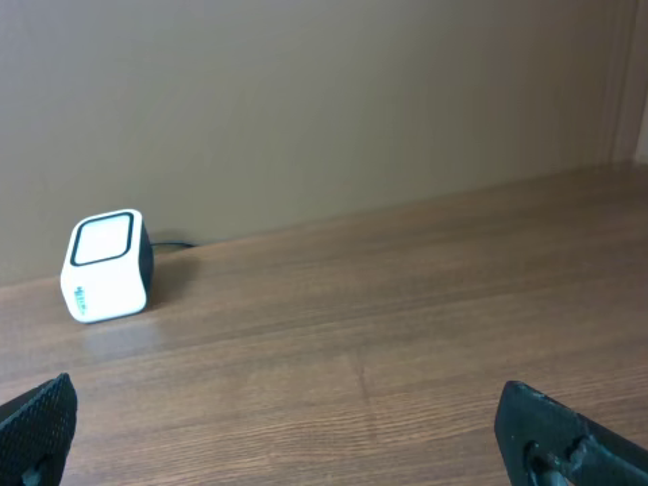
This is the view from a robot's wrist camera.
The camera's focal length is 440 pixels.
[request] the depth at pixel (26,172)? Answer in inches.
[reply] It's about 21.2 in away.
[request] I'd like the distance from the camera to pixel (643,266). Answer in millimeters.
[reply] 443 mm from the camera.
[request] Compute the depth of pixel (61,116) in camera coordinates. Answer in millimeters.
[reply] Maybe 520 mm.
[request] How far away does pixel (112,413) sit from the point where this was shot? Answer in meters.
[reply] Looks like 0.350 m.
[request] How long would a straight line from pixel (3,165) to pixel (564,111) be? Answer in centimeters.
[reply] About 76.1 cm.
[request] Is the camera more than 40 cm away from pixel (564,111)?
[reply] yep
